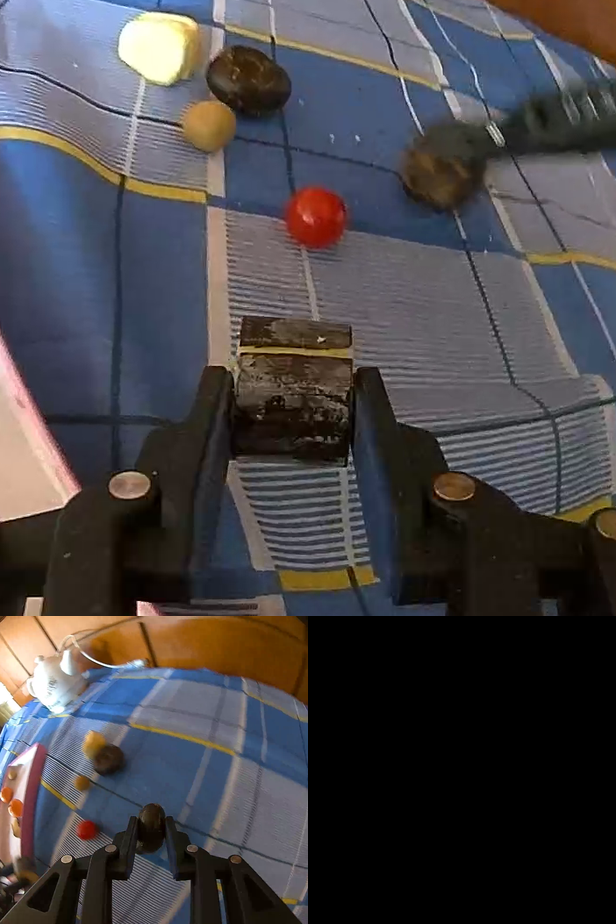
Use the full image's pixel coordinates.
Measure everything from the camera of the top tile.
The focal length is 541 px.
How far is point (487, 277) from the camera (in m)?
0.260
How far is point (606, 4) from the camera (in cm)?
59.3
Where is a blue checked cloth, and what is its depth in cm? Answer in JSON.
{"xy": [469, 332], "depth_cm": 23.2}
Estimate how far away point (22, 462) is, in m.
0.133
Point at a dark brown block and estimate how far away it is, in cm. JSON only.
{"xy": [293, 366], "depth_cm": 11.1}
